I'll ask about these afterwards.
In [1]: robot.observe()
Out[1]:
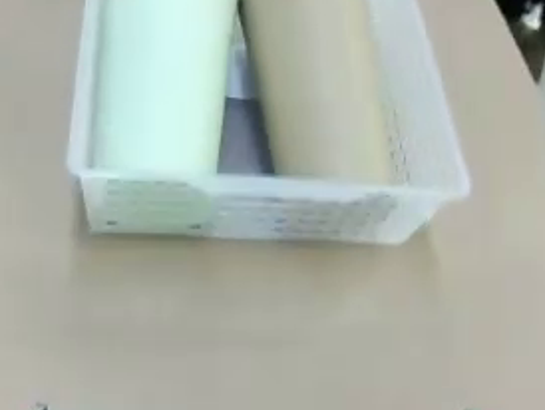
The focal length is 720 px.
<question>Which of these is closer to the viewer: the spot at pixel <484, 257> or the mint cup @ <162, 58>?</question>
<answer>The mint cup @ <162, 58> is closest.</answer>
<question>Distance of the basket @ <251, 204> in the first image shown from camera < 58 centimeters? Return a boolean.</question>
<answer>true</answer>
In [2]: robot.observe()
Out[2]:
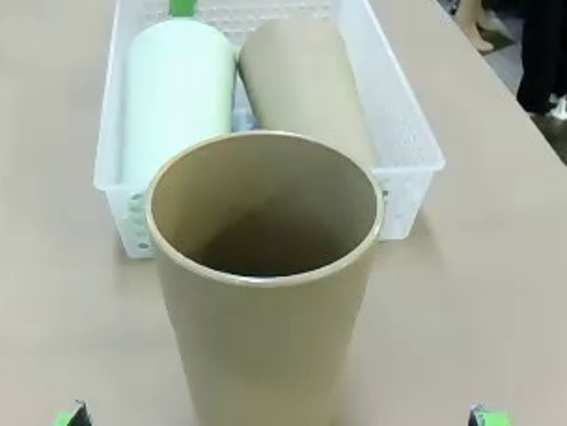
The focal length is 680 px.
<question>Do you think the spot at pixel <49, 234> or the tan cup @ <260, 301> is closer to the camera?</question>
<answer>The tan cup @ <260, 301> is closer.</answer>
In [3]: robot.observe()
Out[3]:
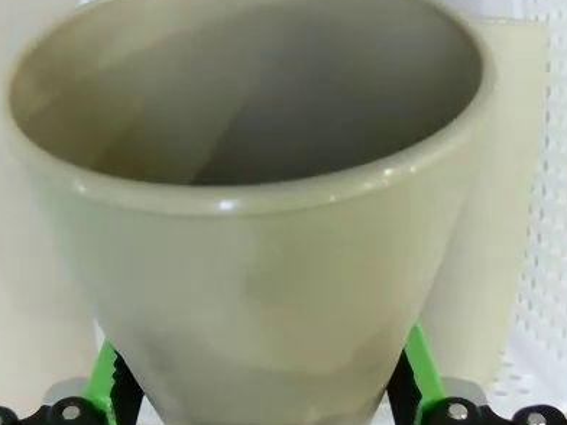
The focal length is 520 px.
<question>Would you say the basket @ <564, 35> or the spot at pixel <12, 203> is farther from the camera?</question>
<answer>The farther one is the spot at pixel <12, 203>.</answer>
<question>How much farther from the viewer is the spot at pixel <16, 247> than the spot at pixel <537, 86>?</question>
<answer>Looks like 11.0 centimeters.</answer>
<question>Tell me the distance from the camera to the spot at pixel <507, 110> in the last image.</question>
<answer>Its depth is about 17.0 centimeters.</answer>
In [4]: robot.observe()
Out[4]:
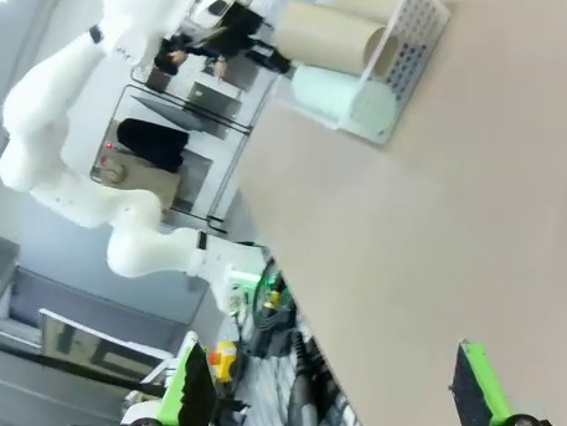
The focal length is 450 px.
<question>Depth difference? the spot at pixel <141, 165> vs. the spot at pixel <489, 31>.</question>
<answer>It's 364.9 centimeters farther away.</answer>
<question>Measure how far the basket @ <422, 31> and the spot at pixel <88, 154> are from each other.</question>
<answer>That's roughly 408.3 centimeters.</answer>
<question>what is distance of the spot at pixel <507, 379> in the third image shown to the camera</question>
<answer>Close to 23.1 centimeters.</answer>
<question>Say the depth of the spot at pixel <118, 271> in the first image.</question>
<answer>I'd say 39.5 centimeters.</answer>
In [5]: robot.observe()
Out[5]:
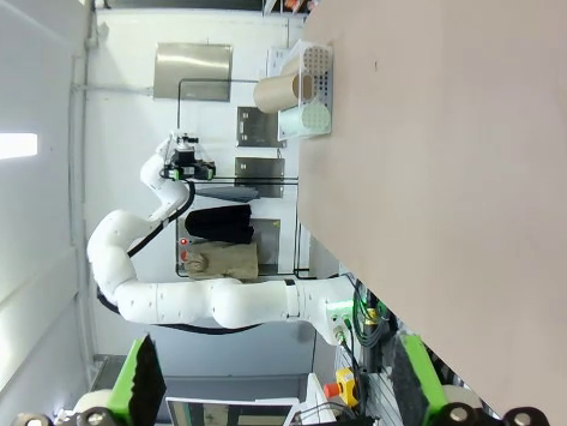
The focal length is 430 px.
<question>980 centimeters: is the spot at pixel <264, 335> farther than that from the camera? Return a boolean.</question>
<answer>false</answer>
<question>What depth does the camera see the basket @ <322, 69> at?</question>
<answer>It's 90.1 centimeters away.</answer>
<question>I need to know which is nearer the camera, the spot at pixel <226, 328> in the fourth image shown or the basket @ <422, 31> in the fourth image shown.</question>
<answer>The basket @ <422, 31> in the fourth image shown.</answer>
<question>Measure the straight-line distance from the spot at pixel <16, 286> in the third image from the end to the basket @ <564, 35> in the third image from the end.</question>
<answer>Looks like 32.1 centimeters.</answer>
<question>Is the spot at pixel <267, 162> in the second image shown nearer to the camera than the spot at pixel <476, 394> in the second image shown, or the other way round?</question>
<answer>The spot at pixel <267, 162> in the second image shown is nearer.</answer>
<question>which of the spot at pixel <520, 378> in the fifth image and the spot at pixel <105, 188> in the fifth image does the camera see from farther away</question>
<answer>The more distant is the spot at pixel <105, 188> in the fifth image.</answer>
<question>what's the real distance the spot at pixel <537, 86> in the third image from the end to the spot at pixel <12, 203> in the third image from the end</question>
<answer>roughly 27.0 centimeters</answer>
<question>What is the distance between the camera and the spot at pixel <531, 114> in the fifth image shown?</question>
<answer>Maybe 31.6 centimeters.</answer>
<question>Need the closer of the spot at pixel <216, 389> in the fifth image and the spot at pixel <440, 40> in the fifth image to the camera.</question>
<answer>the spot at pixel <440, 40> in the fifth image</answer>
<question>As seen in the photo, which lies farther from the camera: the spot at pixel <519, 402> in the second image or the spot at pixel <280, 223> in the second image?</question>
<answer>Probably the spot at pixel <519, 402> in the second image.</answer>
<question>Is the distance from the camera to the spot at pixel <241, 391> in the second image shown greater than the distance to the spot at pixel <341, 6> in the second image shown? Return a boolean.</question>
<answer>false</answer>
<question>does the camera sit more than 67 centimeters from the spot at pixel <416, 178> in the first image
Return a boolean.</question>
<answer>false</answer>
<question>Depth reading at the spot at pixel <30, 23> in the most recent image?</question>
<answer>245.1 centimeters from the camera.</answer>
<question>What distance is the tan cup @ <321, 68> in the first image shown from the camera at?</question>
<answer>41.0 centimeters from the camera.</answer>
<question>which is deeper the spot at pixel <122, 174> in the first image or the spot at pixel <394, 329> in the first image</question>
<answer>The more distant is the spot at pixel <394, 329> in the first image.</answer>
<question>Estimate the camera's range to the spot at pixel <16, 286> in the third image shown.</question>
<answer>It's about 28.1 centimeters away.</answer>
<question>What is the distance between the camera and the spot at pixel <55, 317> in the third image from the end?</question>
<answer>I'd say 28.3 centimeters.</answer>
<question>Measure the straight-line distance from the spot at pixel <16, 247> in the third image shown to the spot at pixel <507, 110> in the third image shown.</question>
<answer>About 26.2 centimeters.</answer>
